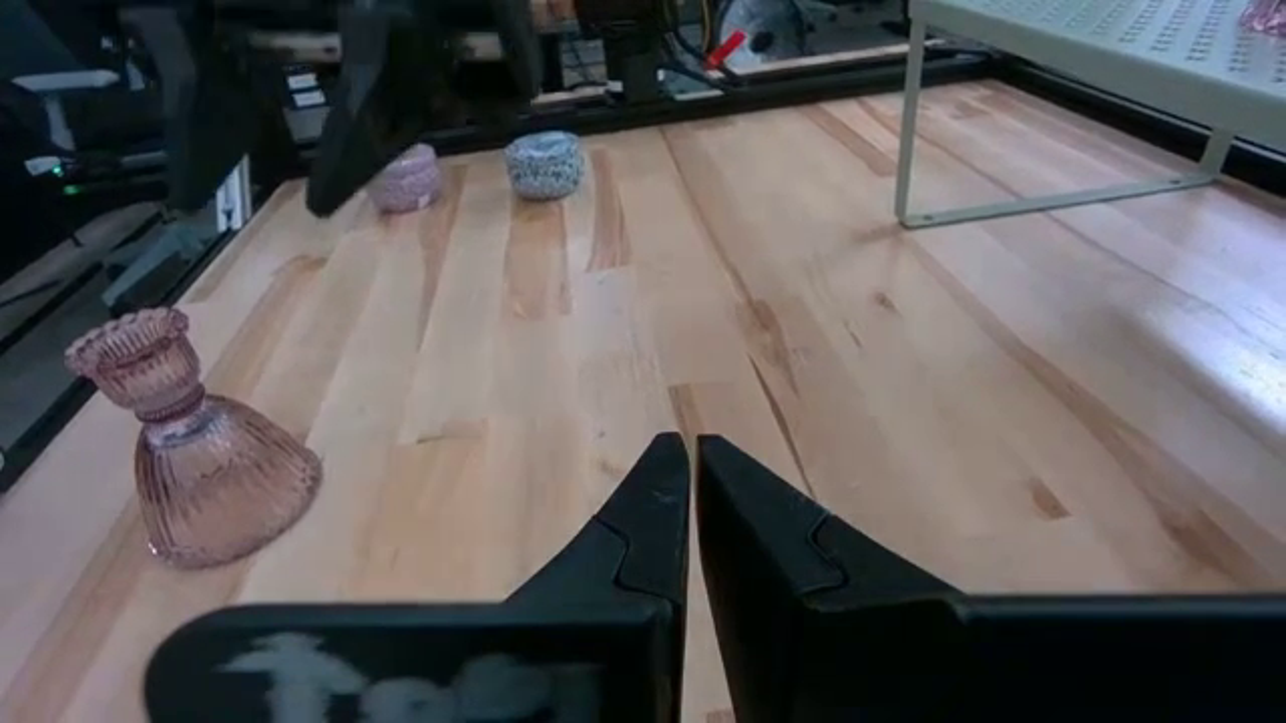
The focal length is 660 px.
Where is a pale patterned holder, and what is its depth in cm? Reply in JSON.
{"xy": [226, 470], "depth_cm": 25.7}
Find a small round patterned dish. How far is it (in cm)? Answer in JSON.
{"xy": [543, 157], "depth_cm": 50.2}
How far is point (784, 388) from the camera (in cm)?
30.9
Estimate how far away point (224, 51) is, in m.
0.26
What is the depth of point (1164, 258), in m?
0.36
